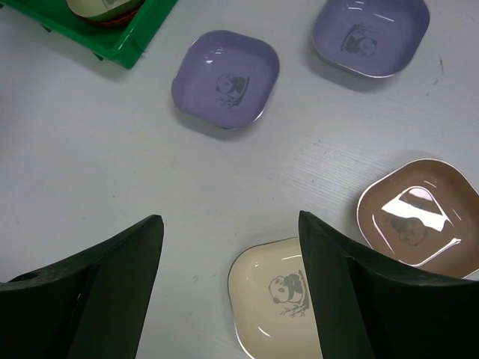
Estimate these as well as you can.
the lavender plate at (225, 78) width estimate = 0.137m
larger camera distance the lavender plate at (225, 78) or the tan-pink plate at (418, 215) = the lavender plate
